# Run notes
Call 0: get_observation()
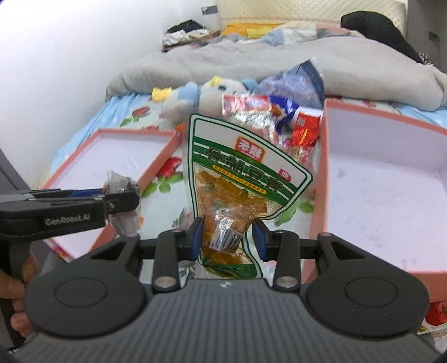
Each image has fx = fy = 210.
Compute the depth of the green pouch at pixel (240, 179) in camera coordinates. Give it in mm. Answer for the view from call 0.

Roughly 150 mm.

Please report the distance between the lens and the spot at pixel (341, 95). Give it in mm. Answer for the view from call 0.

Roughly 551 mm.

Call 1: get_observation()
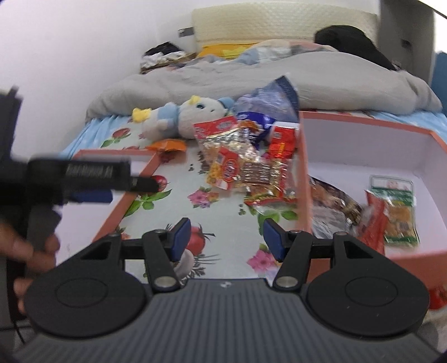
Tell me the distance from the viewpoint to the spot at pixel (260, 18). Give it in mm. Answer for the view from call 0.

Roughly 1480 mm.

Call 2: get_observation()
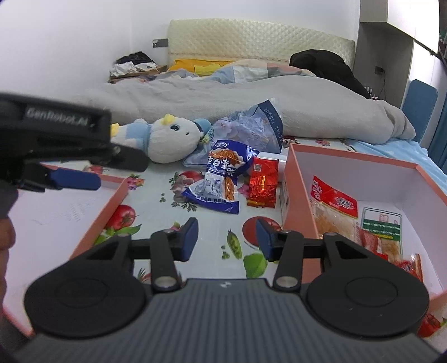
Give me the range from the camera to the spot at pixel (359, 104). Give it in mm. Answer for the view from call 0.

Roughly 516 mm.

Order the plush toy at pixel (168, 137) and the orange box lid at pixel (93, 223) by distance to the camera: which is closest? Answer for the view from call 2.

The orange box lid.

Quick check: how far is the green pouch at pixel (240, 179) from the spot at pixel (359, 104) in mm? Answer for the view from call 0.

Roughly 581 mm.

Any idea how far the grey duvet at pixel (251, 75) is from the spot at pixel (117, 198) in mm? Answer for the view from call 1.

Roughly 623 mm.

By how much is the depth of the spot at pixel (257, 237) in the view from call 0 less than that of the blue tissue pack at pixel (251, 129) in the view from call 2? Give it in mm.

361 mm.

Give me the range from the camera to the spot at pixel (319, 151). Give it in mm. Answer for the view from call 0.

Roughly 368 mm.

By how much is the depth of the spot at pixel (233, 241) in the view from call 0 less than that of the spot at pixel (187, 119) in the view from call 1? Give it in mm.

365 mm.

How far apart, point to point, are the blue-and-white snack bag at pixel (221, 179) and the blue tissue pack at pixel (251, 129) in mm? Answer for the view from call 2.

Roughly 151 mm.

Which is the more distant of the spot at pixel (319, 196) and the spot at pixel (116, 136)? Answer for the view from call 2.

The spot at pixel (116, 136).

